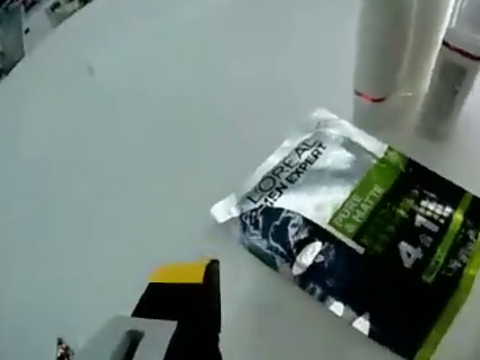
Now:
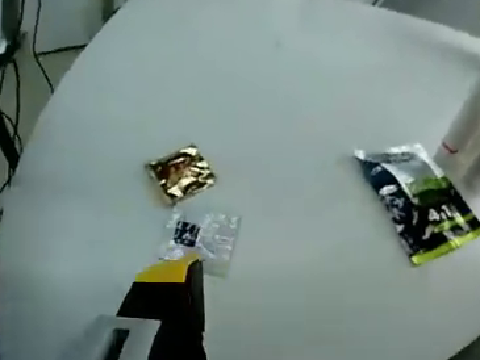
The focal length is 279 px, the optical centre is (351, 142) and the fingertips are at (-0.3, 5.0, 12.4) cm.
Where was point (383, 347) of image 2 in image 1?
out of view
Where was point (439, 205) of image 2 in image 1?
[412, 221]
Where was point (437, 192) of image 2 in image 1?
[396, 192]
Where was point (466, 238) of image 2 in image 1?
[479, 249]
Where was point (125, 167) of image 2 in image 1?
out of view
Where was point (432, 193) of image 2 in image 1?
[389, 203]
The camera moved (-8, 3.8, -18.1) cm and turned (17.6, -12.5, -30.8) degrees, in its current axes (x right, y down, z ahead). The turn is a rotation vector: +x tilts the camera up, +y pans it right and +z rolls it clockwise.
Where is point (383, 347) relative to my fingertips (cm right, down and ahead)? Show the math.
Match in image 1: out of view, so can't triangulate
Depth ~ 17.7 cm
Right of the camera ~ 2.5 cm
Down from the camera ~ 16.4 cm
From the fingertips = (right, down, depth) - fingertips = (2.5, 16.4, 17.7) - (-0.3, 5.0, 12.4) = (2.8, 11.4, 5.3) cm
If I closed now, would that point be between the fingertips? no
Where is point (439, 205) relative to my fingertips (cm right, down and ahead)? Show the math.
Match in image 1: (412, 221)
Lens distortion: small
Corrected for the turn = (412, 221) rotated by (-17.6, 12.5, 30.8) degrees = (405, 376)
Disparity in y = 376 - 205 = 171 px
Pixels from centre = 376 - 142 = 234 px
Depth = (focal length * move down - pixels from centre * move ahead) / disparity = (279 * 3.8 - 234 * (-18.1)) / 171 = (1060.2 - (-4235.4)) / 171 = 5295.6 / 171 = 31.0 cm
Right of the camera ~ 10.3 cm
Down from the camera ~ 7.4 cm
From the fingertips = (right, down, depth) - fingertips = (10.3, 7.4, 31.0) - (-0.3, 5.0, 12.4) = (10.6, 2.4, 18.6) cm
If I closed now, would that point be between the fingertips? no
